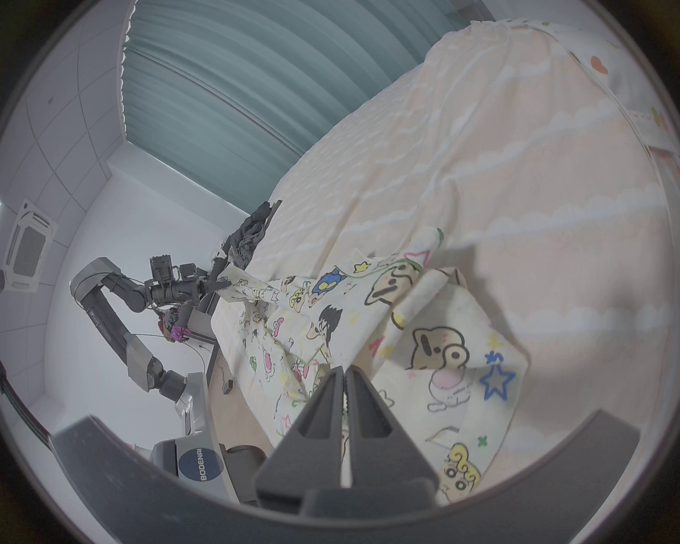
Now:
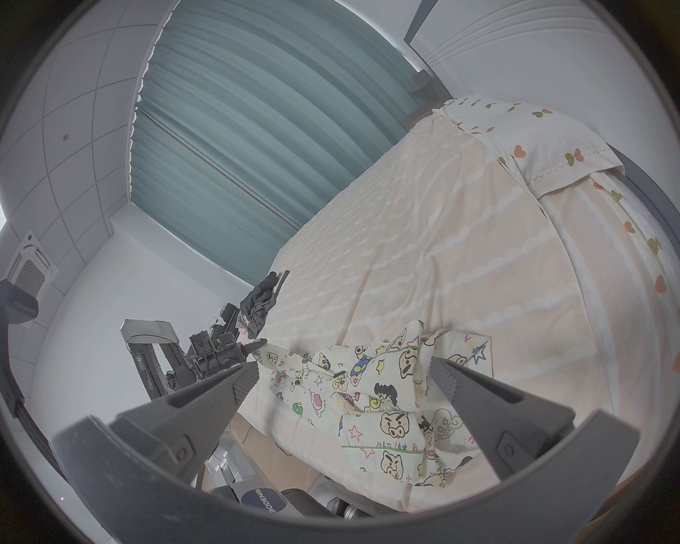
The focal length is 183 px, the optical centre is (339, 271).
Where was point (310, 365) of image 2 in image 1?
[269, 316]
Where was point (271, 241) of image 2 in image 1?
[272, 169]
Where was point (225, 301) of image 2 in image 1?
[226, 233]
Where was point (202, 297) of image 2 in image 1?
[203, 230]
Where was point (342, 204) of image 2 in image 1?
[348, 125]
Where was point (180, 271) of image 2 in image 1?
[180, 205]
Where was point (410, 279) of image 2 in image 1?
[410, 216]
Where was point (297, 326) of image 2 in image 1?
[273, 264]
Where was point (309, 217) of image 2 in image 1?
[313, 142]
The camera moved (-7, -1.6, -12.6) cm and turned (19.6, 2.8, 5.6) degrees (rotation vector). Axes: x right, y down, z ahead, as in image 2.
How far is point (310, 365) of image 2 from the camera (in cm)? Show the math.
Match in image 1: (269, 316)
Lens distortion: too large to triangulate
Depth ≈ 41.4 cm
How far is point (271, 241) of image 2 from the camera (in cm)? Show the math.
Match in image 1: (272, 169)
Lens distortion: too large to triangulate
Depth ≈ 211.1 cm
